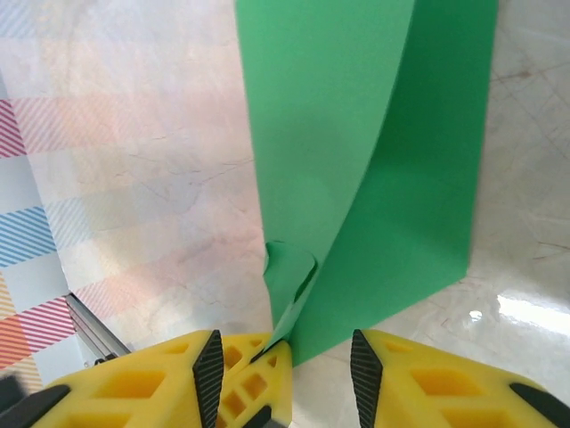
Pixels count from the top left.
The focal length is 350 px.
Question: How far from the camera would you say the spot at column 28, row 133 is?
A. 48.3 centimetres
B. 95.0 centimetres
Answer: A. 48.3 centimetres

Question: Depth to the spot at column 354, row 68, please.
A. 2.7 centimetres
B. 5.6 centimetres
C. 11.7 centimetres
Answer: C. 11.7 centimetres

Question: Farther one, the spot at column 344, row 339 or the spot at column 478, row 247?
A. the spot at column 478, row 247
B. the spot at column 344, row 339
Answer: B. the spot at column 344, row 339

Question: Compared with the spot at column 393, row 386, is the spot at column 507, row 108 closer to the camera?
A. Yes
B. No
Answer: B. No

Question: Could you work out the distance between the spot at column 478, row 247 and the spot at column 507, row 108?
A. 2.0 centimetres
B. 1.0 centimetres
C. 4.1 centimetres
D. 0.5 centimetres
Answer: C. 4.1 centimetres

Question: what depth is the spot at column 364, row 335 at
A. 26.0 centimetres
B. 14.7 centimetres
C. 4.7 centimetres
D. 8.3 centimetres
Answer: D. 8.3 centimetres

Question: How much distance lies between the spot at column 354, row 68 and the spot at column 364, row 335, point to point?
A. 17.1 centimetres
B. 34.0 centimetres
C. 8.5 centimetres
D. 4.3 centimetres
Answer: C. 8.5 centimetres

